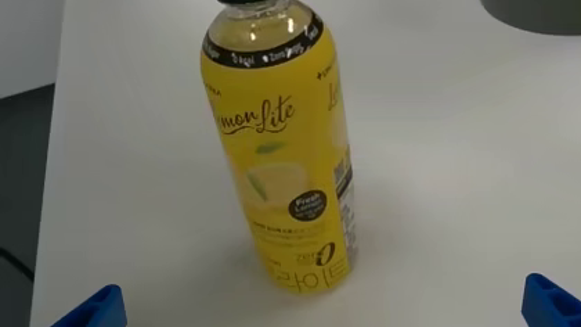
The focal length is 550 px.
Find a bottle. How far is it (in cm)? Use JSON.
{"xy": [270, 79], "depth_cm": 22.6}
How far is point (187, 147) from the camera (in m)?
0.441
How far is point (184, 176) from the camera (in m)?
0.415
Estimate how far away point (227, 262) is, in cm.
34.8
